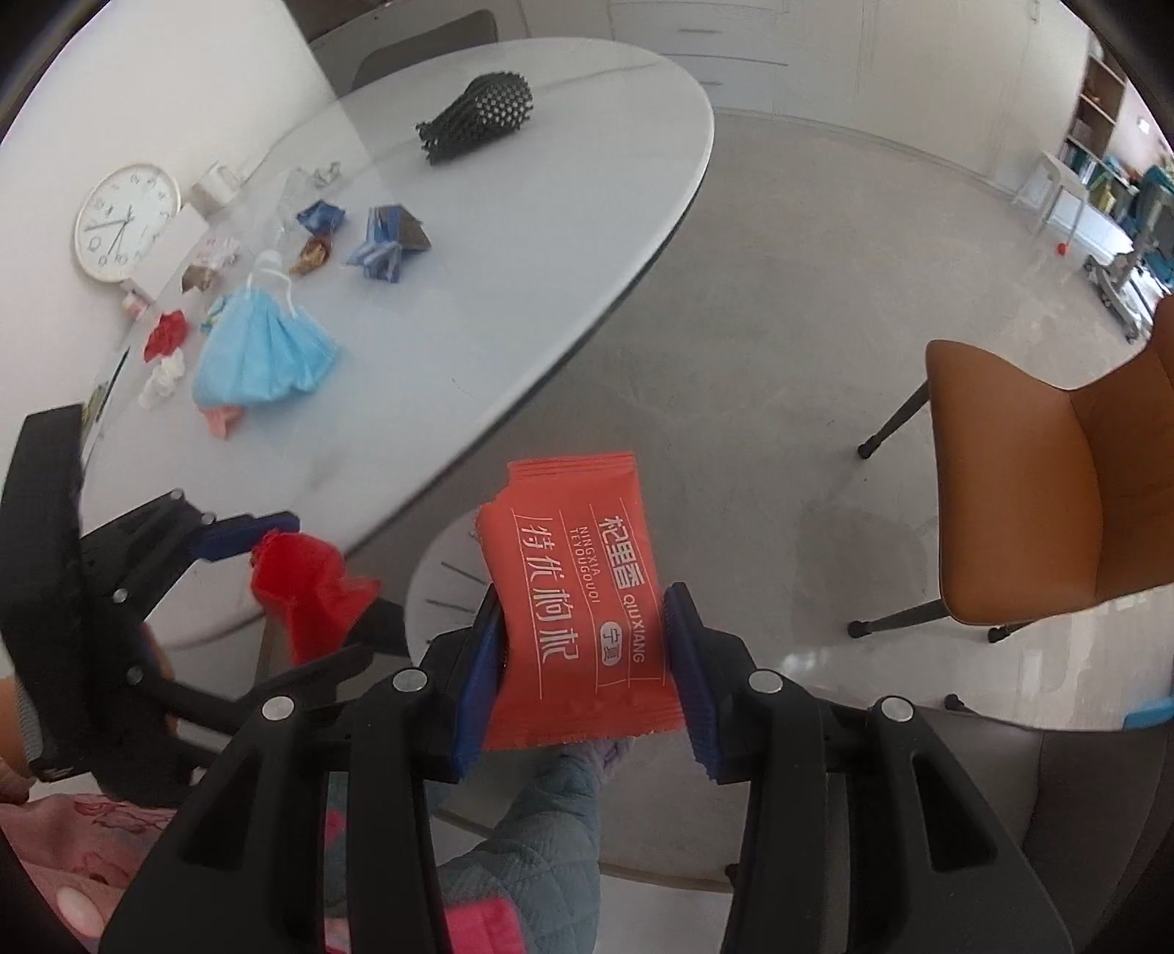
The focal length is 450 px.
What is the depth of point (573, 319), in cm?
25.1
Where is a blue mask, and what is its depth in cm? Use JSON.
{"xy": [265, 359], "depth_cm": 24.2}
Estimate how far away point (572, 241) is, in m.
0.278
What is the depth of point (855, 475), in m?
0.912
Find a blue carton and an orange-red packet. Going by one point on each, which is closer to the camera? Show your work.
Blue carton: pixel (389, 242), depth ≈ 27.9 cm
Orange-red packet: pixel (580, 602), depth ≈ 10.6 cm
Depths: 10.6 < 27.9
Closer to the camera: orange-red packet
